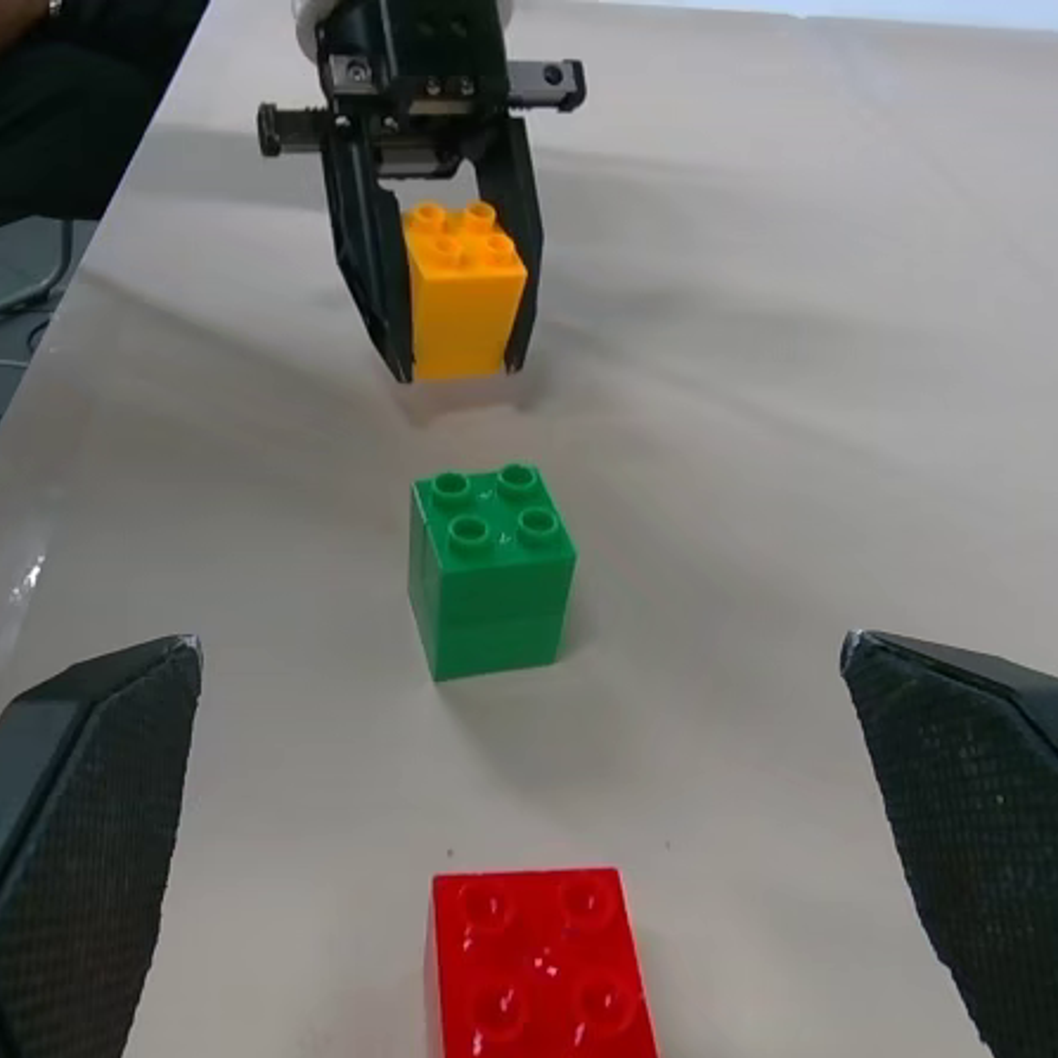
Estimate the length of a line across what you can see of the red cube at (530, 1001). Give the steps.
Physical size ≈ 3.3 cm
Opposite edges: (434, 1003), (647, 1000)
Size in the image = sqrt((647 - 434)^2 + (1003 - 1000)^2) = 213 px
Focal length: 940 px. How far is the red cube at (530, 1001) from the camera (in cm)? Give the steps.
Depth = focal length * physical size / size in the image = 940 * 3.3 / 213 = 14.6 cm
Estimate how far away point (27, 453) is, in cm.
27.9
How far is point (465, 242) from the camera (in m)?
0.269
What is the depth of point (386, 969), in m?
0.171
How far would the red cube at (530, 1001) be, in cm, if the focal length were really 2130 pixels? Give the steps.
Depth = focal length * physical size / size in the image = 2130 * 3.3 / 213 = 33.0 cm
